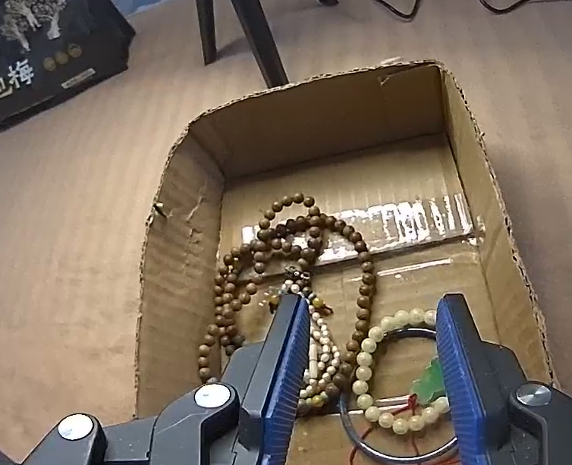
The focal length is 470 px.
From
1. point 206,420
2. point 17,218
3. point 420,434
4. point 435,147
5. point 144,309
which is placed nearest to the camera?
point 206,420

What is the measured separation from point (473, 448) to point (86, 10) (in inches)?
19.36

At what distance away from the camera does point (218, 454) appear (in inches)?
2.84

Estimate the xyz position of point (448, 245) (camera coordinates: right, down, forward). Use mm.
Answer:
(89, 8, 245)

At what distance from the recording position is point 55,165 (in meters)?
0.44

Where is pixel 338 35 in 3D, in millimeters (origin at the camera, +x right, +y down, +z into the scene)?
(41, -168, 372)

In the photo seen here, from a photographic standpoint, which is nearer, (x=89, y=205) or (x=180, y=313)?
(x=180, y=313)

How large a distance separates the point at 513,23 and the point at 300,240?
0.24 metres

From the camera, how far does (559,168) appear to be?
0.801ft

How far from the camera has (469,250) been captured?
23.9 centimetres

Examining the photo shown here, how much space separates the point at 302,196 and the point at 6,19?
41.1cm

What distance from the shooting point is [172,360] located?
0.770 ft

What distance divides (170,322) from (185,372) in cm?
2.8

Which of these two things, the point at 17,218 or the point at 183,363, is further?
the point at 17,218

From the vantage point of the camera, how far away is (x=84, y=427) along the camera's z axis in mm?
74

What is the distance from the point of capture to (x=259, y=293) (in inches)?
10.79

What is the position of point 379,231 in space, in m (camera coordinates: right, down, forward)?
(0.053, 0.000, 0.263)

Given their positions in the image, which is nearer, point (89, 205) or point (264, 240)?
point (264, 240)

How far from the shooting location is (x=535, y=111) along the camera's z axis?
10.56 inches

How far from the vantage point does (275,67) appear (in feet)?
1.11

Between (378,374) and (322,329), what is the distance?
0.127 feet

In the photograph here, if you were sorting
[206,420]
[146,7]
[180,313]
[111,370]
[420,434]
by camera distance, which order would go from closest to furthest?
[206,420]
[420,434]
[180,313]
[111,370]
[146,7]

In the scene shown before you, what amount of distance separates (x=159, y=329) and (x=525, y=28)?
33.3 cm
